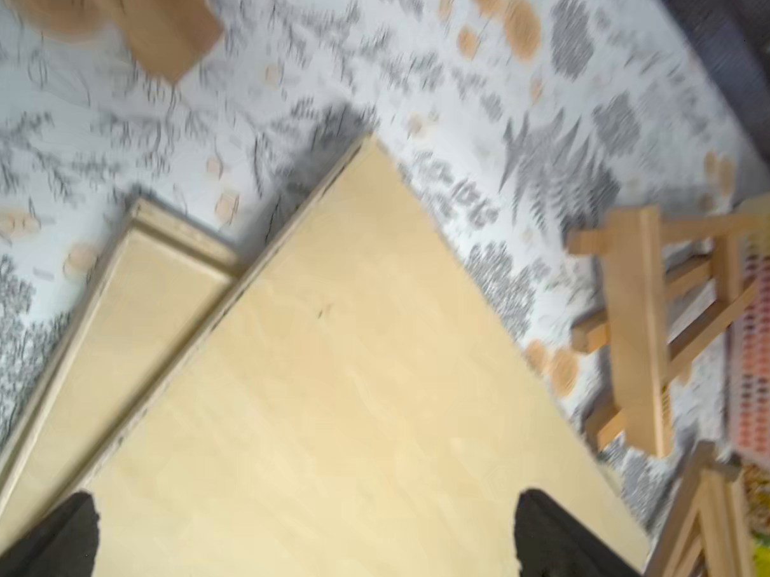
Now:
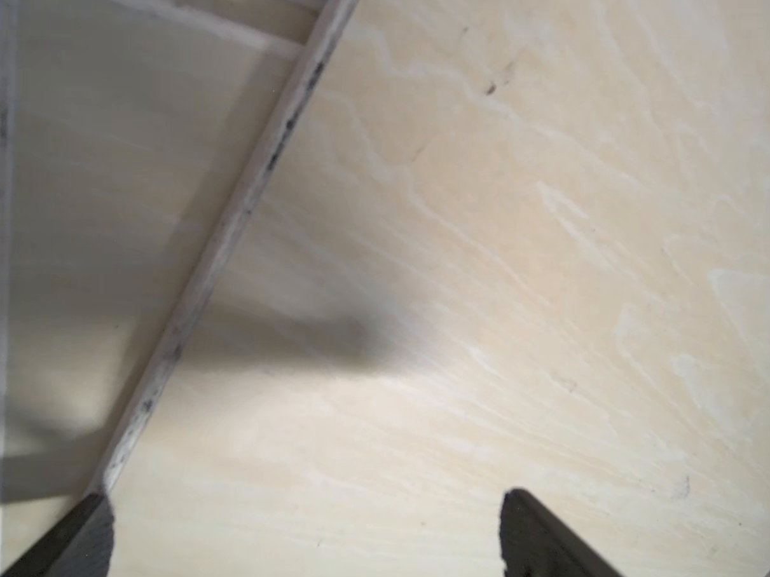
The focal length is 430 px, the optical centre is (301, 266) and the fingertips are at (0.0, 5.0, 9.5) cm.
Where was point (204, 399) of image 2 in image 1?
[150, 444]
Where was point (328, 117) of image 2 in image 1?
[242, 313]
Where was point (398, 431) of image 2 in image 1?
[252, 504]
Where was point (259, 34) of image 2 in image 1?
[219, 274]
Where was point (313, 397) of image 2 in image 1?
[209, 460]
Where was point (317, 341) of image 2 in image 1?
[217, 425]
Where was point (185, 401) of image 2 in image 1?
[139, 443]
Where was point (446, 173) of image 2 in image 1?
[296, 349]
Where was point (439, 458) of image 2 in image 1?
[276, 533]
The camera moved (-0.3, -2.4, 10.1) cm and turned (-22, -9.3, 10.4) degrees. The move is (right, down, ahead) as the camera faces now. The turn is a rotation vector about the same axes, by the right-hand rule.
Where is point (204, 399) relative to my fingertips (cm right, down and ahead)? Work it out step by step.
In image 1: (150, 444)
Lens distortion: small, but non-square pixels can throw off triangulation
Depth by eye ≈ 10.5 cm
Right of the camera ≈ -2.4 cm
Down from the camera ≈ 3.1 cm
From the fingertips = (right, down, depth) - fingertips = (-2.4, 3.1, 10.5) - (0.0, 5.0, 9.5) = (-2.4, -1.9, 1.0) cm
If I closed now, would that point be between the fingertips? no
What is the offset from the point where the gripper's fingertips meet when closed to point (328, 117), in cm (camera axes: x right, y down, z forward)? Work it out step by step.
In image 1: (242, 313)
Lens distortion: small, but non-square pixels can throw off triangulation
Depth by eye ≈ 9.4 cm
Right of the camera ≈ 0.6 cm
Down from the camera ≈ -3.1 cm
From the fingertips = (right, down, depth) - fingertips = (0.6, -3.1, 9.4) - (0.0, 5.0, 9.5) = (0.6, -8.1, -0.1) cm
If I closed now, would that point be between the fingertips? no
